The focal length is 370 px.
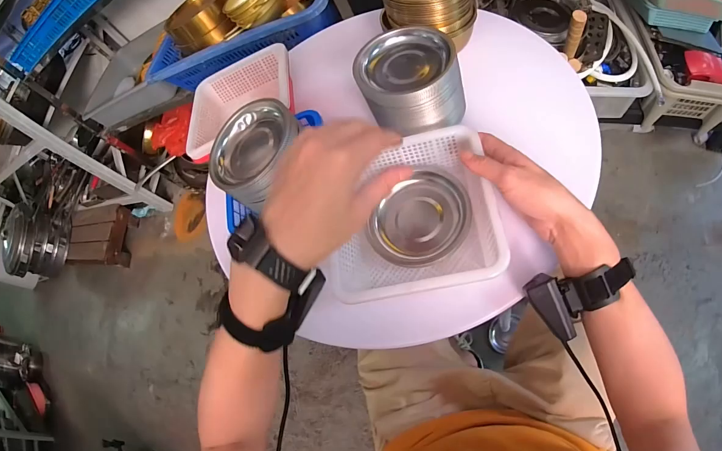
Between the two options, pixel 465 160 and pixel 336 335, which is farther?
pixel 336 335

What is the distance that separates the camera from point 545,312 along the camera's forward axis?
31.5 centimetres

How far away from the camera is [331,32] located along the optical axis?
0.651m

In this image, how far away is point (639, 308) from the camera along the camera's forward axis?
0.873 feet

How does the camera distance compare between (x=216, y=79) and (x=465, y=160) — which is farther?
(x=216, y=79)

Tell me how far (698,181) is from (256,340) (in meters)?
1.372

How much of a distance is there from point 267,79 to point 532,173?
1.528 ft

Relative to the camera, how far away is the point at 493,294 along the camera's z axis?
0.370 metres

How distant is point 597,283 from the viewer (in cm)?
28.0

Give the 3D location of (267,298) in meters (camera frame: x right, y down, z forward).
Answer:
(-0.070, 0.053, 0.267)

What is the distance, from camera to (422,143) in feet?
1.321

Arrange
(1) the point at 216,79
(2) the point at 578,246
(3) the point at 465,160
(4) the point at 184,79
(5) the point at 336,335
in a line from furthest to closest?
(4) the point at 184,79, (1) the point at 216,79, (5) the point at 336,335, (3) the point at 465,160, (2) the point at 578,246

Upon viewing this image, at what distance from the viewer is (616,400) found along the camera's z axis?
27.2 centimetres

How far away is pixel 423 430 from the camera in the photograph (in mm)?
477

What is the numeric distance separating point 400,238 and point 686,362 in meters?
1.040

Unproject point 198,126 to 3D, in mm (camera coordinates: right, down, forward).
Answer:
(-261, -155, 538)

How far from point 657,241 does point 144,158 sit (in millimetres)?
2125

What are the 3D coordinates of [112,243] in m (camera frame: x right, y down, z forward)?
(-1.240, 0.073, 1.549)

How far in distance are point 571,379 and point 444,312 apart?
0.232m

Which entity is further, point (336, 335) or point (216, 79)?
point (216, 79)

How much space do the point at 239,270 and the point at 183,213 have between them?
1.457 metres

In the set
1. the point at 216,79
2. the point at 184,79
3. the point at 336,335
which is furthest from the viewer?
the point at 184,79

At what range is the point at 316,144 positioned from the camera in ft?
0.874
